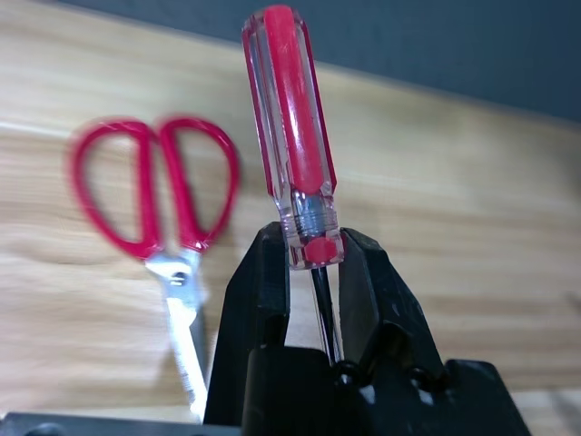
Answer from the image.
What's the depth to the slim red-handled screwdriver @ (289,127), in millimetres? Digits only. 116
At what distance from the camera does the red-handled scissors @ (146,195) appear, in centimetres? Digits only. 19.0
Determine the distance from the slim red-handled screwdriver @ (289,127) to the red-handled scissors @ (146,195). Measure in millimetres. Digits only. 107
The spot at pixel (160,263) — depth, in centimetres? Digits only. 18.3
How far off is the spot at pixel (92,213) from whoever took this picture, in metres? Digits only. 0.183
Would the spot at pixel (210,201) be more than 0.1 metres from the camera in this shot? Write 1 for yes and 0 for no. 1
